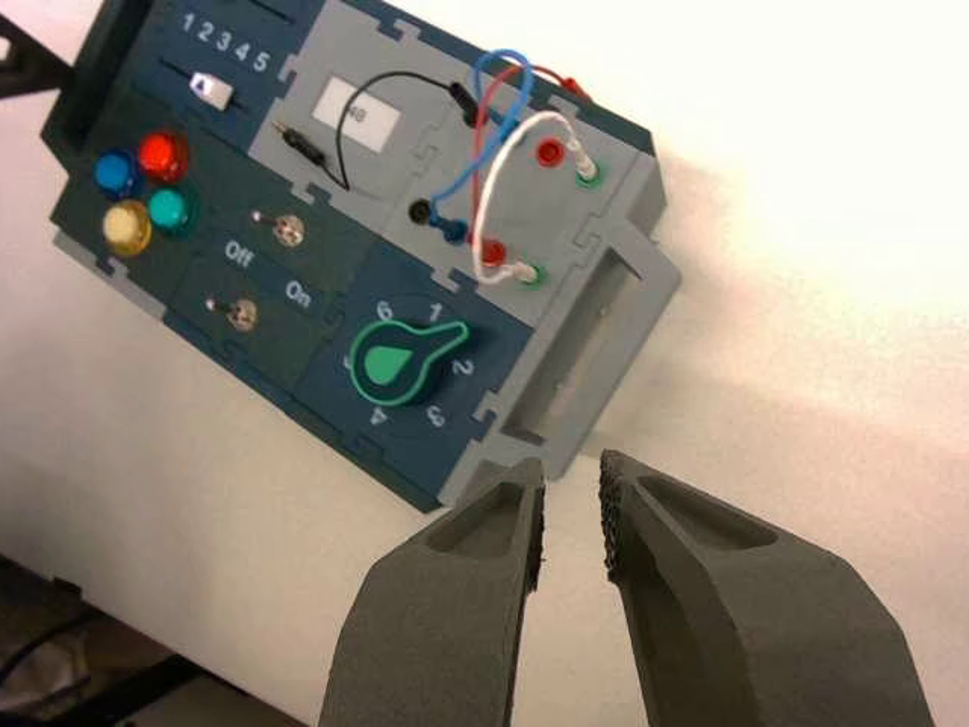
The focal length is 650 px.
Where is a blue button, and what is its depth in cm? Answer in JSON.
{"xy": [117, 174], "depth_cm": 37.1}
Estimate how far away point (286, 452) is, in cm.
44.1
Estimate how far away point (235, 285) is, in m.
0.356
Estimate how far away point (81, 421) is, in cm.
49.0
